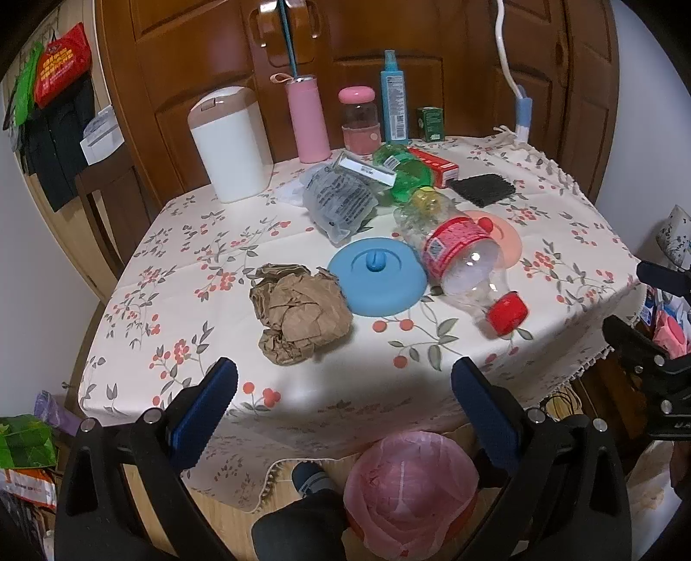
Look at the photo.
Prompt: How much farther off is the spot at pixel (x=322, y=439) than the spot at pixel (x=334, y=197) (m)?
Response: 0.046

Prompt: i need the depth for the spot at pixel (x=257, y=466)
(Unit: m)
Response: 0.541

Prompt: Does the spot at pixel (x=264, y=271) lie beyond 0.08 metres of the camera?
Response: yep

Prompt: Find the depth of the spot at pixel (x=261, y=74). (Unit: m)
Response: 0.368

